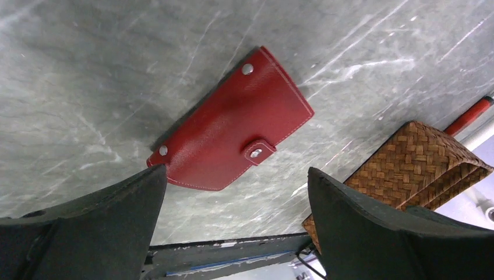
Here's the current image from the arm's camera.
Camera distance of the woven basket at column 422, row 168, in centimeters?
32.2cm

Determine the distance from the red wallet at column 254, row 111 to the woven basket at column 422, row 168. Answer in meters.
0.280m

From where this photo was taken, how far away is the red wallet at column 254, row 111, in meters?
0.162m

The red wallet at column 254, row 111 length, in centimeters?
10.4cm

